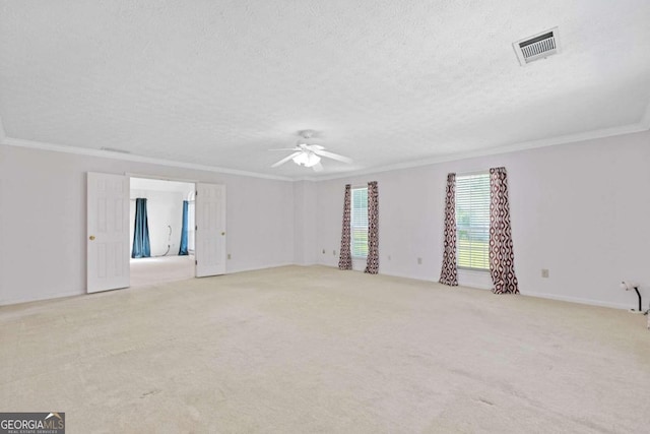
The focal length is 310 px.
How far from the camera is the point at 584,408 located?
2.03 metres

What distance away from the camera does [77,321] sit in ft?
12.4

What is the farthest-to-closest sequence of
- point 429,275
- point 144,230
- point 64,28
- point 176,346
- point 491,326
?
point 144,230 > point 429,275 > point 491,326 > point 176,346 > point 64,28

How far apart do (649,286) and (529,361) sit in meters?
2.93

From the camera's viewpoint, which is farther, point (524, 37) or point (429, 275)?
point (429, 275)

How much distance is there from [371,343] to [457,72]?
2.58m

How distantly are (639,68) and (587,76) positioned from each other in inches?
13.7

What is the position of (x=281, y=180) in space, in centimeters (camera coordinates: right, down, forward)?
(-116, -98, 844)

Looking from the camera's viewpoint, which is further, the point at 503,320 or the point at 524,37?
the point at 503,320

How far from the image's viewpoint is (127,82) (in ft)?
9.21

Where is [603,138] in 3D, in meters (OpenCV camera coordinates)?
(3.94, -1.11, 4.45)

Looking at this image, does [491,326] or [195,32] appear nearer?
[195,32]

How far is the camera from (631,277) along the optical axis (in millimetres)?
4246

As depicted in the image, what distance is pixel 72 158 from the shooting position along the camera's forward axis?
204 inches

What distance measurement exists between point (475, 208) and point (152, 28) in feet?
18.0

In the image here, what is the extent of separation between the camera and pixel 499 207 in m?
5.31

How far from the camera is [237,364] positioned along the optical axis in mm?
2641

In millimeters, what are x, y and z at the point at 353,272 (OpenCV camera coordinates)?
(672, 1297, 7301)

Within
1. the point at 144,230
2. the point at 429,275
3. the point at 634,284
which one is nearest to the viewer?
the point at 634,284

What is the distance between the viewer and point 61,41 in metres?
2.15

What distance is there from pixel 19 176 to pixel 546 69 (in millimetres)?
6796

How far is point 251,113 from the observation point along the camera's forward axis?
357 cm

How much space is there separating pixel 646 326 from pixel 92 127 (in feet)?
23.3
